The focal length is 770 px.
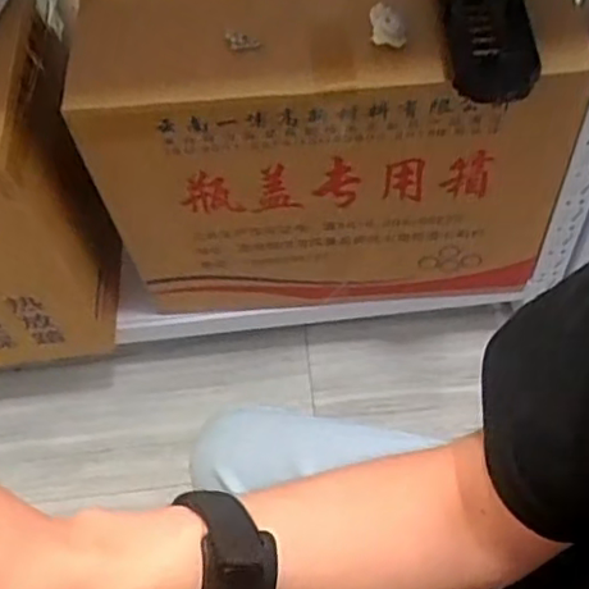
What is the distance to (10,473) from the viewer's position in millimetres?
1253

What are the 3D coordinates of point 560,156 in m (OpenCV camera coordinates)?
(0.335, -0.173, 0.961)

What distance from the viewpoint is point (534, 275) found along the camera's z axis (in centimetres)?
117.2

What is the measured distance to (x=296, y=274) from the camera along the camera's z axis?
3.825ft

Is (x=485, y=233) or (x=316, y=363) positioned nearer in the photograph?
(x=485, y=233)

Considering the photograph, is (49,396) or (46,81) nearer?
(46,81)

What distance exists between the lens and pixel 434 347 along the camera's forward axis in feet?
4.41

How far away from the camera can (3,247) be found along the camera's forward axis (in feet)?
3.32

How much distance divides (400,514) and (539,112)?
0.63 meters

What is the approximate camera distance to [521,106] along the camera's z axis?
86.2cm

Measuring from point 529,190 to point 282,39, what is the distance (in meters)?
0.42

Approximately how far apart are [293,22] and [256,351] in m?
0.56

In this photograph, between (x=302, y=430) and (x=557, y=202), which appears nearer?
(x=302, y=430)

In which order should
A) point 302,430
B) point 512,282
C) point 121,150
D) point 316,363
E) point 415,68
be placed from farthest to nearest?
point 316,363 > point 512,282 > point 121,150 > point 415,68 > point 302,430

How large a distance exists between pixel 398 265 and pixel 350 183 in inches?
8.07

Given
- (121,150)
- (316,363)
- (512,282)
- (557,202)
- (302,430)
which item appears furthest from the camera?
(316,363)

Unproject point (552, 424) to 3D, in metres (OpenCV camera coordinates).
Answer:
(0.120, 0.060, 0.353)

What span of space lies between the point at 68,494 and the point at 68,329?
0.27 m

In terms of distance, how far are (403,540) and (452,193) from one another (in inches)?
27.51

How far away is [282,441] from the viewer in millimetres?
751

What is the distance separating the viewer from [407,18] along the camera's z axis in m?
1.03

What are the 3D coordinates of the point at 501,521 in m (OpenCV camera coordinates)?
(0.104, 0.114, 0.385)

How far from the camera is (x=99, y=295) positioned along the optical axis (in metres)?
1.17
